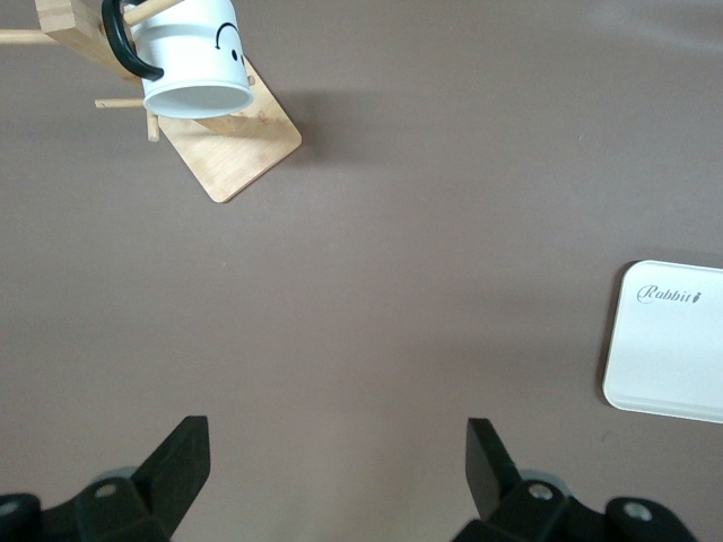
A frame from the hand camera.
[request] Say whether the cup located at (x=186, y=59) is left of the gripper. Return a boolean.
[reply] true
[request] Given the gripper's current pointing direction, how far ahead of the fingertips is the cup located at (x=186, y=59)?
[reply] 20.6 centimetres
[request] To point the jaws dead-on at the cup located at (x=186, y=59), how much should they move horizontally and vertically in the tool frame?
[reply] left: 13.4 centimetres / up: 22.0 centimetres
